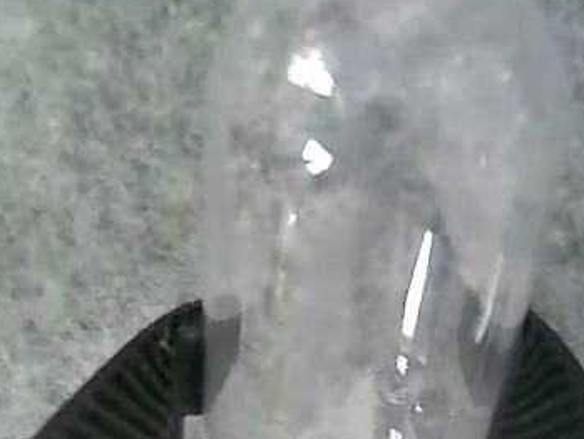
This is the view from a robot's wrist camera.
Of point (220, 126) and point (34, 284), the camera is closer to point (220, 126).
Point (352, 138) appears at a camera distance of 10.2 centimetres.
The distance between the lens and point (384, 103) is 9.9 centimetres.
